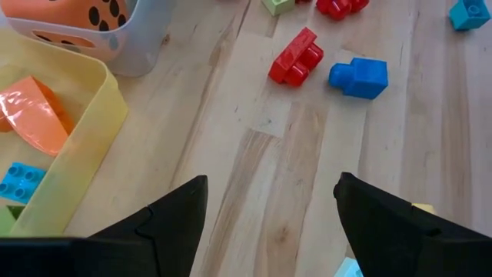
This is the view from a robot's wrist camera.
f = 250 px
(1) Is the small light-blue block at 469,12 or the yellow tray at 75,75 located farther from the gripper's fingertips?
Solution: The small light-blue block
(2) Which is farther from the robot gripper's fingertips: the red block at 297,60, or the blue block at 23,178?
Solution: The blue block
